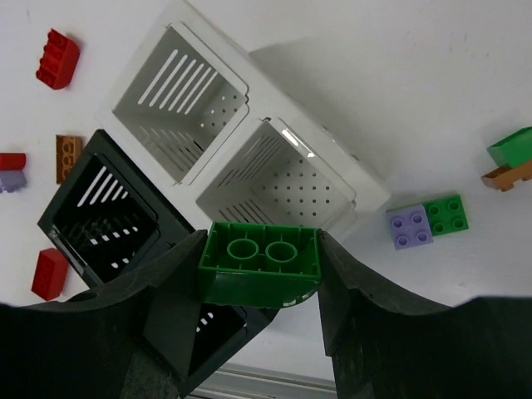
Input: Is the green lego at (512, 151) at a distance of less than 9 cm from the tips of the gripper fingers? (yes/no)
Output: no
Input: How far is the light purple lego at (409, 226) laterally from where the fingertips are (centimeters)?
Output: 12.0 cm right
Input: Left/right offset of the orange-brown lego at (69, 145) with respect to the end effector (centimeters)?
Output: 24.8 cm left
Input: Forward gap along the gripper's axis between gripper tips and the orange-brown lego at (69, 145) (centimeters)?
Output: 22.3 cm
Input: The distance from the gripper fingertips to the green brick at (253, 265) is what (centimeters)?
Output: 2.2 cm
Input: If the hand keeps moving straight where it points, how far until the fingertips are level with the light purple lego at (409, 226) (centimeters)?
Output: 7.7 cm
